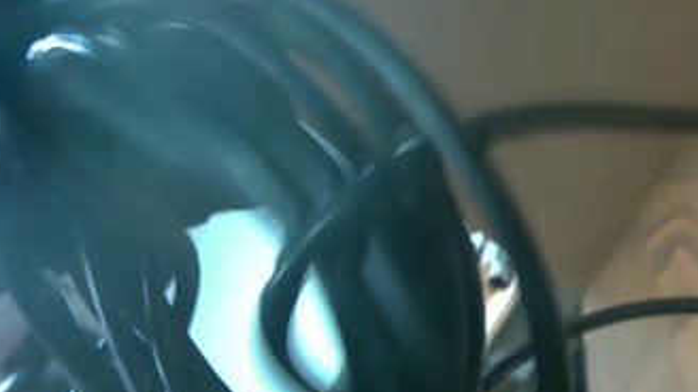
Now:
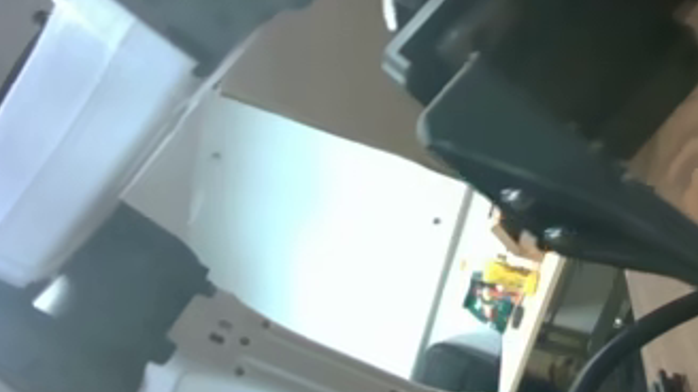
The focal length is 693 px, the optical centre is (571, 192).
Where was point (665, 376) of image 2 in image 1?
out of view
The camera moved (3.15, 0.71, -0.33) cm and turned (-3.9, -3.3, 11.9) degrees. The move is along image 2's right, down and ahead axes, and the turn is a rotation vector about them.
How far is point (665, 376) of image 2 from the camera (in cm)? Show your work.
Match in image 1: out of view, so can't triangulate
Depth ≈ 59.5 cm
